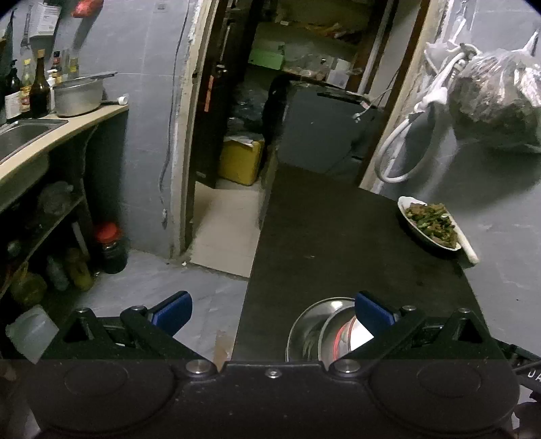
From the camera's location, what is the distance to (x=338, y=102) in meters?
1.009

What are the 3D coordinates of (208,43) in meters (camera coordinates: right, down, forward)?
(-0.222, -0.643, 0.669)

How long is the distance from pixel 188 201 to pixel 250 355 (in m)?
0.981

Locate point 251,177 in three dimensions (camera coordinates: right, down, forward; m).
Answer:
(-0.164, -0.399, 1.868)

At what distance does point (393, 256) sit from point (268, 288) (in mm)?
266

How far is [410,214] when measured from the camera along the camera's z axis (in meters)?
0.510

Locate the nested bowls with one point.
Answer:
(318,333)

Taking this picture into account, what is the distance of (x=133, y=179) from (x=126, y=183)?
43 millimetres

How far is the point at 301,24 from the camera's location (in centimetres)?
144.1

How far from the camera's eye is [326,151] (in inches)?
46.28

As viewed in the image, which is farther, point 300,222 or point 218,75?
point 218,75

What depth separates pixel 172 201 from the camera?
1.010 meters

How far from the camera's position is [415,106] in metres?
0.543

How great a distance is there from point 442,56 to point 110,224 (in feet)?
4.764

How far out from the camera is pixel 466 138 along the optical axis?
1.405 ft

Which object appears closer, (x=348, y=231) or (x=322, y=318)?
(x=322, y=318)

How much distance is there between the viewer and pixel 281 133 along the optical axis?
1202 mm

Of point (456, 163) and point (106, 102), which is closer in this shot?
point (456, 163)
